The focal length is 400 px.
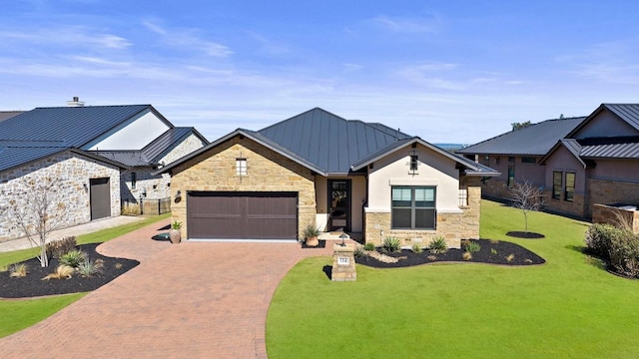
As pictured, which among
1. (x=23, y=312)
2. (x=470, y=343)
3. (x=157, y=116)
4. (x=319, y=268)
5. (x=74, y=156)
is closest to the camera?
(x=470, y=343)

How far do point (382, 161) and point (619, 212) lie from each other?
41.9 ft

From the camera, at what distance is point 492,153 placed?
37906mm

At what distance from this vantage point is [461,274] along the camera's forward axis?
47.6 ft

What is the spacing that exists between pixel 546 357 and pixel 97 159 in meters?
25.9

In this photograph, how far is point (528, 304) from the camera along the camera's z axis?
11.6 meters

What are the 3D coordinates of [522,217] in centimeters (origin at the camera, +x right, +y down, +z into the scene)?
(1344, 254, 2677)

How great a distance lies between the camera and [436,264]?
1575cm

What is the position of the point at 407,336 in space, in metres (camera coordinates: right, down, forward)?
(2.11, 3.76, 9.67)

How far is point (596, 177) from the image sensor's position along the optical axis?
84.9 feet

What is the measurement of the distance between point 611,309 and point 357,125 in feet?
53.5

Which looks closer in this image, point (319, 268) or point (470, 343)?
point (470, 343)

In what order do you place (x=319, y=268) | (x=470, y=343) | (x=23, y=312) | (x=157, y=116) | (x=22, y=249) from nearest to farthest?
(x=470, y=343), (x=23, y=312), (x=319, y=268), (x=22, y=249), (x=157, y=116)

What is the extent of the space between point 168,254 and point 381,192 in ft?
31.9

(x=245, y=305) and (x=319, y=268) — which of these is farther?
(x=319, y=268)

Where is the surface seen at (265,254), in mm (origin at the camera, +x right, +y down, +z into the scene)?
(-2330, 3228, 17328)

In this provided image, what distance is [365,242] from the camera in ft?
60.3

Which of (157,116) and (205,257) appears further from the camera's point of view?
(157,116)

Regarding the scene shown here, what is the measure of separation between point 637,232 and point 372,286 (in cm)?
1523

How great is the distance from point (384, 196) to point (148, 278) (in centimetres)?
1028

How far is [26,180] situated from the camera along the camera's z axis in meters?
20.9

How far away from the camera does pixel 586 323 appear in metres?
10.3

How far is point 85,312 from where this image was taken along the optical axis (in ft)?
36.8
